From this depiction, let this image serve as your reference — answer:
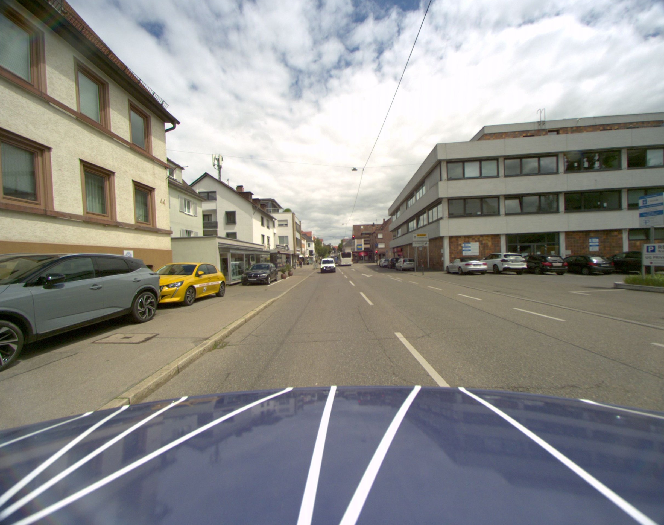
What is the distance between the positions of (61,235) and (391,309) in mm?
9295

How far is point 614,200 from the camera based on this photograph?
75.8 ft

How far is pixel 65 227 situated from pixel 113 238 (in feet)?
4.67

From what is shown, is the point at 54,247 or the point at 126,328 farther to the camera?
the point at 54,247

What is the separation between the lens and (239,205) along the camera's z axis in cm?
3182

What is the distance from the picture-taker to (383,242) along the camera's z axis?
75699mm

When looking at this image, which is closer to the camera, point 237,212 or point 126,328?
point 126,328

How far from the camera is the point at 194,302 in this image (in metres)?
8.35

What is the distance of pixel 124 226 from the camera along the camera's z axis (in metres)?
8.56

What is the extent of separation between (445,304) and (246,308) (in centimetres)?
673

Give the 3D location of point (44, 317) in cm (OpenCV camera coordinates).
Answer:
(-435, 83, 382)

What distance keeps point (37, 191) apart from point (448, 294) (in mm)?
13444

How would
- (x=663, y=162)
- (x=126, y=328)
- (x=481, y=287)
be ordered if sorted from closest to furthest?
(x=126, y=328), (x=481, y=287), (x=663, y=162)

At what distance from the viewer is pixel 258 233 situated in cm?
3371

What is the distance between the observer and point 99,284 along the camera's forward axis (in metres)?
4.76

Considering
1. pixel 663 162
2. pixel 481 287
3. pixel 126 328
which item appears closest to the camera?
pixel 126 328

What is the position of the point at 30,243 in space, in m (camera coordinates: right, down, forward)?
(-7.03, -0.44, 5.88)

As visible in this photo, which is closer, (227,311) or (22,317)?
(22,317)

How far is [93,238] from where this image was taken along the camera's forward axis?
7.45m

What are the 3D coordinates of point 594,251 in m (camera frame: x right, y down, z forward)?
(24.34, -1.00, 22.77)

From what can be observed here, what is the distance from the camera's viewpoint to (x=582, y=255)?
2291 cm

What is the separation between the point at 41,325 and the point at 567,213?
3288 centimetres

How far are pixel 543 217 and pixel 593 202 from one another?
821 cm
